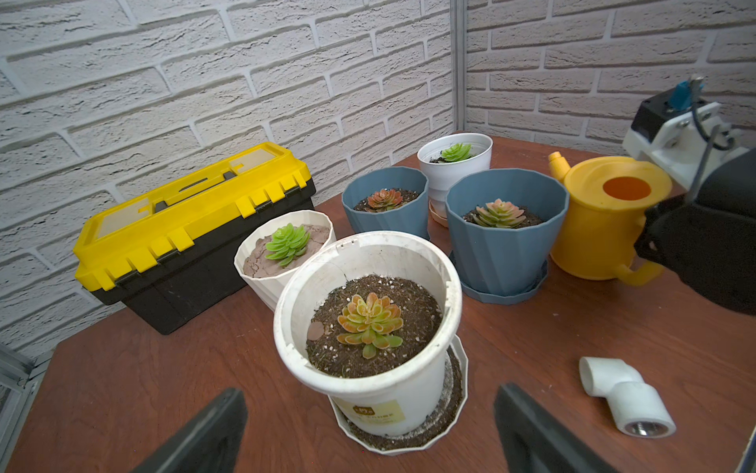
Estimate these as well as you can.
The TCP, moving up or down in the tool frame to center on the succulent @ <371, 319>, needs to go 0.08 metres down.
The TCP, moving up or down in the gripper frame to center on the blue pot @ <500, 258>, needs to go 0.07 metres down.
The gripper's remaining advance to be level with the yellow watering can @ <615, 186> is 0.24 metres.
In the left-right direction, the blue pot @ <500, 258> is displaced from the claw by 0.15 metres to the right.
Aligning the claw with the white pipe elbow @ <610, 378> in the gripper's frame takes 0.22 metres to the right and 0.13 metres down.
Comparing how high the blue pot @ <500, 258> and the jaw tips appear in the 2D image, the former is higher.
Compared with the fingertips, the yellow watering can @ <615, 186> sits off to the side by 0.28 metres to the right.
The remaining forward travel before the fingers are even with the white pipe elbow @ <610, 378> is 0.10 metres.
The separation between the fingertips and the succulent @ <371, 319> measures 0.15 metres.
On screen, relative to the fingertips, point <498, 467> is lower.
